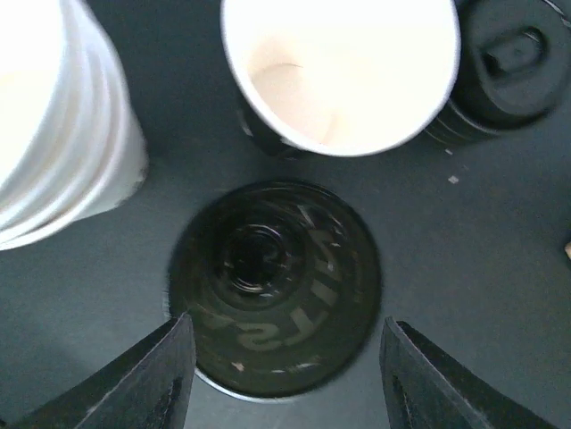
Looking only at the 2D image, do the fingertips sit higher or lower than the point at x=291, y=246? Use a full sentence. The fingertips are lower in the 2D image.
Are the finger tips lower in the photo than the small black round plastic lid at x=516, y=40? Yes.
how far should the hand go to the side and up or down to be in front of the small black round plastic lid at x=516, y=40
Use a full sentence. The alignment correction needed for the small black round plastic lid at x=516, y=40 in the gripper's frame is 13cm right and 8cm up.
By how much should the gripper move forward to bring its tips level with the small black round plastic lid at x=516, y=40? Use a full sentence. The axial distance from the jaws to the small black round plastic lid at x=516, y=40 is 15cm.
